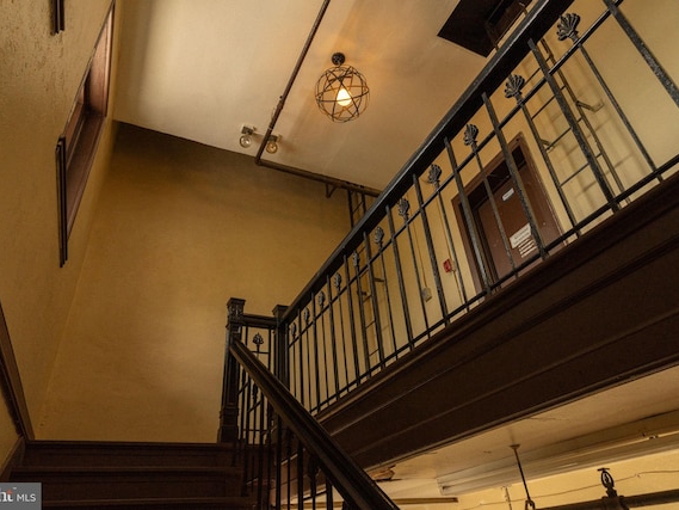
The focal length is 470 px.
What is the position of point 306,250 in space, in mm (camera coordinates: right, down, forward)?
(-409, -58, 5778)

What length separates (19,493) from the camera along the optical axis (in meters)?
1.99

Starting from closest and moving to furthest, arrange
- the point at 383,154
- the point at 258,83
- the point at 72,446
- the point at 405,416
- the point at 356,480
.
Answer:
1. the point at 356,480
2. the point at 405,416
3. the point at 72,446
4. the point at 258,83
5. the point at 383,154

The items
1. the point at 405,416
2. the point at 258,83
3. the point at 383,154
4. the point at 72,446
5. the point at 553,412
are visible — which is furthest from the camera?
the point at 383,154

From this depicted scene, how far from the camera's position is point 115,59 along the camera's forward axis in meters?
3.67

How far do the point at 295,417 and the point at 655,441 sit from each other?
1408 millimetres

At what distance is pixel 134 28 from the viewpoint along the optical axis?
11.8 feet

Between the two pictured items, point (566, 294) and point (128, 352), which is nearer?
point (566, 294)

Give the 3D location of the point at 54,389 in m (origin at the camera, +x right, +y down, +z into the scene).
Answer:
(-2.31, 1.09, 3.82)

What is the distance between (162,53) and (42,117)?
201 centimetres

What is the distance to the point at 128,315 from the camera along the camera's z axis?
4.41 metres

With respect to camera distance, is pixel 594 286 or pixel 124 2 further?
pixel 124 2

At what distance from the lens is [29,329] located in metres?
2.46

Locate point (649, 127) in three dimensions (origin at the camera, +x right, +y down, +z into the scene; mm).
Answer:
(1897, -781, 2880)

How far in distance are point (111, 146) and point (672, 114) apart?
4.85 meters

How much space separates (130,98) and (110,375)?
7.91ft

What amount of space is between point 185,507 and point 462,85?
3.89 m

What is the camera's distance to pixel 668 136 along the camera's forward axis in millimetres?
2761

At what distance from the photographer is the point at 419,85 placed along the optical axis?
4265 millimetres

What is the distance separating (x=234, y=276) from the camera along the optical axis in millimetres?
5138

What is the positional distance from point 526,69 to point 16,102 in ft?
12.0

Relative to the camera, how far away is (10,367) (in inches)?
76.4
